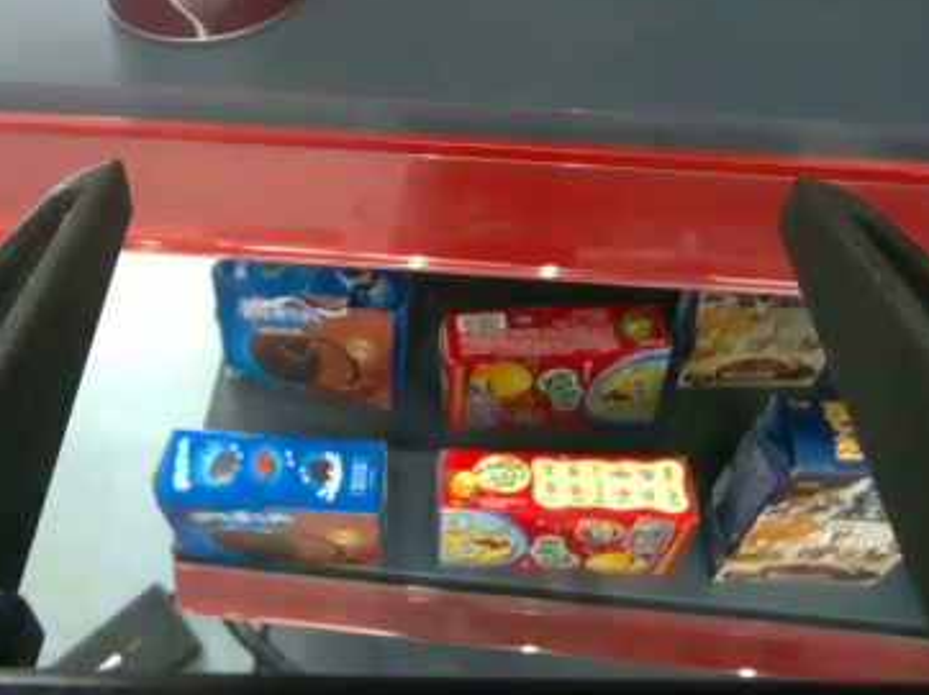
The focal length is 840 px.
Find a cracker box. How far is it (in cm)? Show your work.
Position in the image: (537, 509)
Edge pixels: (443, 508), (697, 517)
Span in the image = sqrt((697 - 443)^2 + (517 - 508)^2) = 254 px
Actual span ≈ 14.7 cm
Distance = focal length * actual span / span in the image = 840 * 14.7 / 254 = 48.6 cm
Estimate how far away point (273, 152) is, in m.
0.229
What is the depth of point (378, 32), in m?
0.247
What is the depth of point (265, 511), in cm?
49.0
